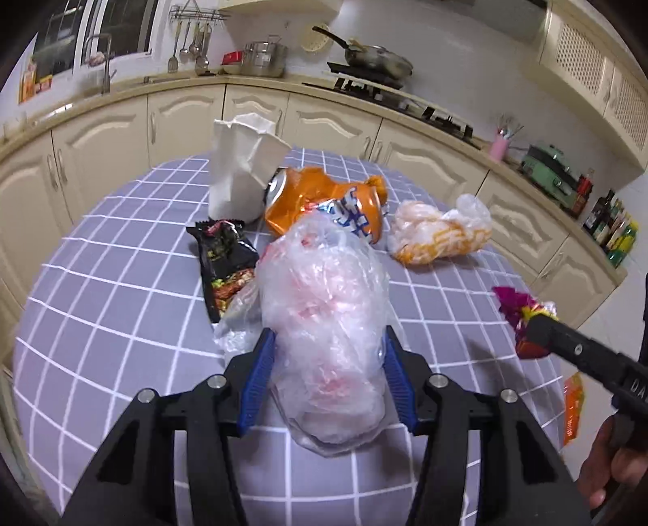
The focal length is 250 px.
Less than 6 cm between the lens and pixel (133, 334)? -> no
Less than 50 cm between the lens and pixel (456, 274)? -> yes
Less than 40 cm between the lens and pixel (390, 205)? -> yes
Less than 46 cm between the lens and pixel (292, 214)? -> yes
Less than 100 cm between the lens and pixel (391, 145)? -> yes
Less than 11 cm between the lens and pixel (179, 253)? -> no
